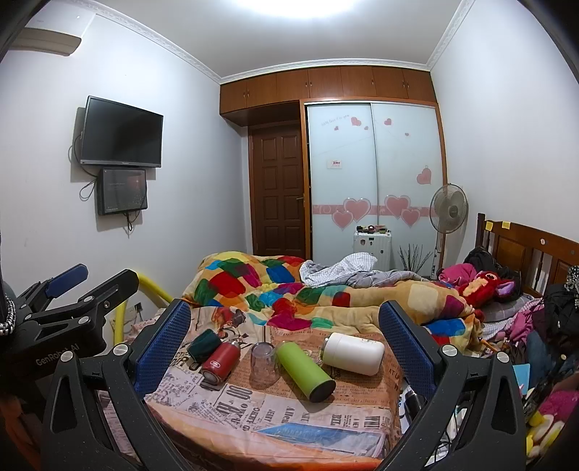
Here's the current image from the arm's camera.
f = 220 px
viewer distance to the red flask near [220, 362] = 45 cm
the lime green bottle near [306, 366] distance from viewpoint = 42 cm
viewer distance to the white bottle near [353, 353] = 43 cm
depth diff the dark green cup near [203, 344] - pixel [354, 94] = -139 cm
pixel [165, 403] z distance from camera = 35 cm
